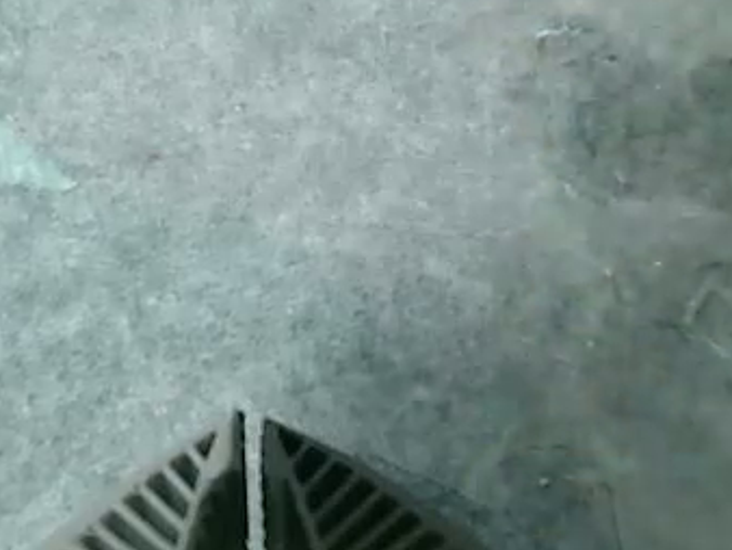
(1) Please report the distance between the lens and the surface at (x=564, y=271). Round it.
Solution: Looking through the camera, the surface at (x=564, y=271) is about 16 centimeters away.
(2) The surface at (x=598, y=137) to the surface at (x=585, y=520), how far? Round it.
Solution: A string stretched from the surface at (x=598, y=137) to the surface at (x=585, y=520) would measure 6 centimeters.
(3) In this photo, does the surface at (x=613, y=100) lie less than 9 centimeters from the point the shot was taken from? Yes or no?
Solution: No.
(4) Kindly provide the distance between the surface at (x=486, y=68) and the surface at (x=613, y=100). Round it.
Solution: The actual distance between the surface at (x=486, y=68) and the surface at (x=613, y=100) is close to 2 centimeters.
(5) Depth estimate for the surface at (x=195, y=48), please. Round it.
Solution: From where the picture was taken, the surface at (x=195, y=48) is about 18 centimeters away.
